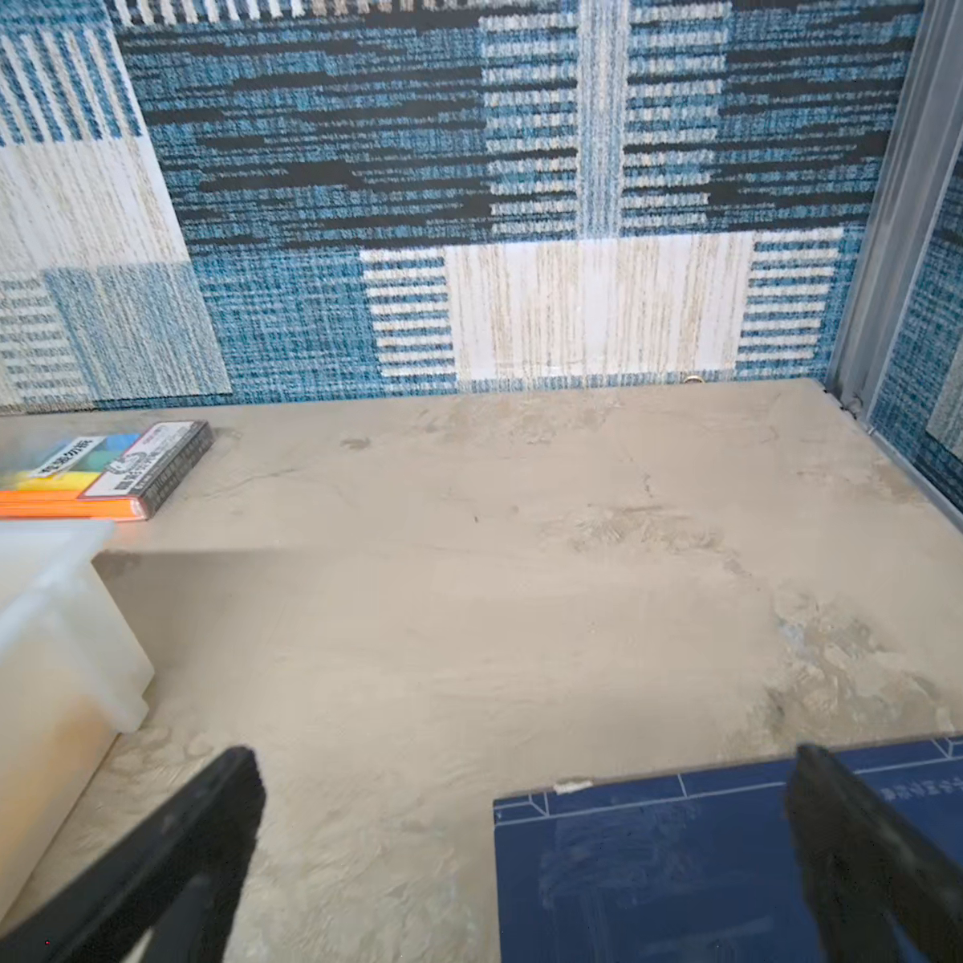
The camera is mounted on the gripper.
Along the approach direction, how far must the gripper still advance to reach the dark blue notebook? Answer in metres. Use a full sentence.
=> To be level with the dark blue notebook, the gripper must still advance 0.037 m.
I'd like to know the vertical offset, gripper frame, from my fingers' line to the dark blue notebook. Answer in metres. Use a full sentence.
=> The vertical component of the dark blue notebook's offset from the gripper axis, in the wrist image, is 0.094 m down.
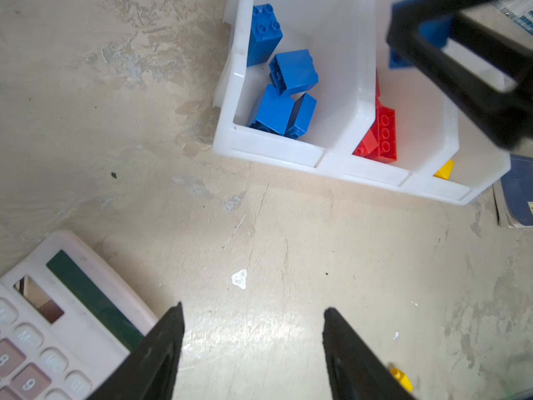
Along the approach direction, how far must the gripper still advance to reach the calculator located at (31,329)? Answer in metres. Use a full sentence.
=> To be level with the calculator located at (31,329), the gripper must still advance 0.032 m.
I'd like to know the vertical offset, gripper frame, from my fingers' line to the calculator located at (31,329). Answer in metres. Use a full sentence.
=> The vertical component of the calculator located at (31,329)'s offset from the gripper axis, in the wrist image, is 0.050 m down.
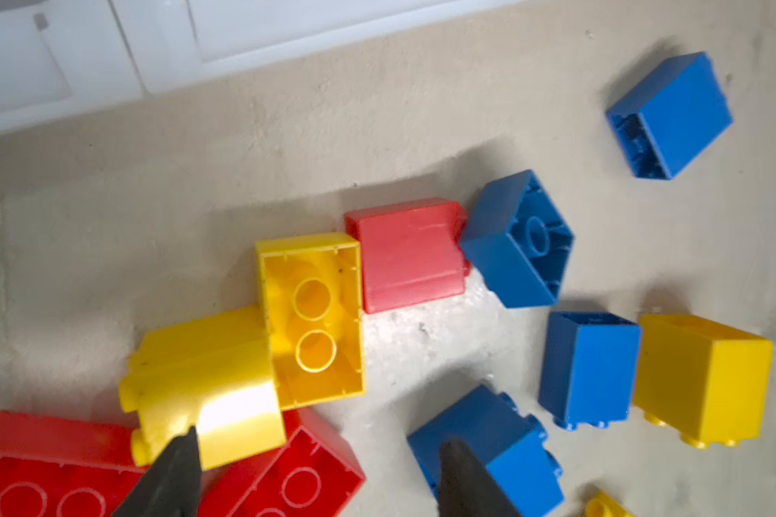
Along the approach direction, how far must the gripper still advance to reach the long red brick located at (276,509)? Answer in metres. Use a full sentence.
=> To be level with the long red brick located at (276,509), the gripper must still advance 0.032 m.
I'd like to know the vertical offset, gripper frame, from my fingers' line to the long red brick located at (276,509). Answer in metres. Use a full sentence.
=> The vertical component of the long red brick located at (276,509)'s offset from the gripper axis, in the wrist image, is 0.064 m down.
